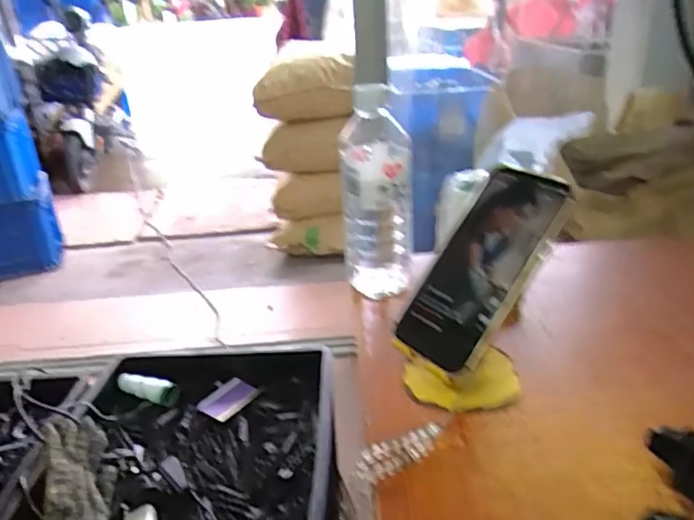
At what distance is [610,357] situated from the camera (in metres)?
0.495

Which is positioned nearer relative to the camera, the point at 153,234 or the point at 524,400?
the point at 524,400

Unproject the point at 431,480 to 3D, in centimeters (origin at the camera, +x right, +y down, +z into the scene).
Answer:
(5.5, 14.5, 36.6)

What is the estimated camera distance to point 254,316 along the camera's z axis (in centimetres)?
184.9

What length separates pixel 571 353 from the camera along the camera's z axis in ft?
1.663

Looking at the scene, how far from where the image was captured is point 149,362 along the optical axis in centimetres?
104.0

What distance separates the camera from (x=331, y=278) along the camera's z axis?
1.950 meters

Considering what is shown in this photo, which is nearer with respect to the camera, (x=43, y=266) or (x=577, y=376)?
(x=577, y=376)

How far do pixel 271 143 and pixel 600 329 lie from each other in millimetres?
1620

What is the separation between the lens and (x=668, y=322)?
20.58 inches

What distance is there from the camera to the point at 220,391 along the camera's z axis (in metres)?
1.005

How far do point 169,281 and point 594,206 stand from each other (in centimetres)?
159.1

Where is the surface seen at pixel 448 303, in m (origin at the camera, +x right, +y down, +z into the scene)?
(0.078, 0.034, 0.433)

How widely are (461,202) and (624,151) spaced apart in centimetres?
55.2

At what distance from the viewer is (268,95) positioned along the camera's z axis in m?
1.871

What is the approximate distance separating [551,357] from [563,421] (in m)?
0.091

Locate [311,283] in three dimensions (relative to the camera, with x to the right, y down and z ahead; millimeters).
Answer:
(-124, 80, 1918)

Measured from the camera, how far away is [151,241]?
96.09 inches

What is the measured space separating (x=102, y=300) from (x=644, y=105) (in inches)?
69.19

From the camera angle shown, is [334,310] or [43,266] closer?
[334,310]

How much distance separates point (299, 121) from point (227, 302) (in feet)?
2.249

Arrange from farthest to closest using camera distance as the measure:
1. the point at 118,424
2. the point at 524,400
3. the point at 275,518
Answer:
1. the point at 118,424
2. the point at 275,518
3. the point at 524,400

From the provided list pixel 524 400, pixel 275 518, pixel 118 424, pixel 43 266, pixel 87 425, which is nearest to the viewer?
pixel 524 400
